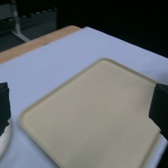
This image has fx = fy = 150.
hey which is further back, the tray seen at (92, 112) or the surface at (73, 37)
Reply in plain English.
In terms of distance to the camera, between the tray seen at (92, 112) and the surface at (73, 37) the larger belongs to the surface at (73, 37).
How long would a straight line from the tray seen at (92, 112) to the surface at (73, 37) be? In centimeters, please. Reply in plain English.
The vector from the tray seen at (92, 112) to the surface at (73, 37) has a length of 40.5 cm.
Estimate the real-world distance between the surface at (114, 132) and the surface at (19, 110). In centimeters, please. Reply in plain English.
The segment joining the surface at (114, 132) and the surface at (19, 110) has a length of 22.7 cm.
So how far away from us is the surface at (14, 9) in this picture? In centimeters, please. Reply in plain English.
The distance from the camera to the surface at (14, 9) is 169.7 cm.
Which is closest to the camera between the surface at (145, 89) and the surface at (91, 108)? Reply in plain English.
In the depth comparison of the surface at (145, 89) and the surface at (91, 108), the closer one is the surface at (91, 108).
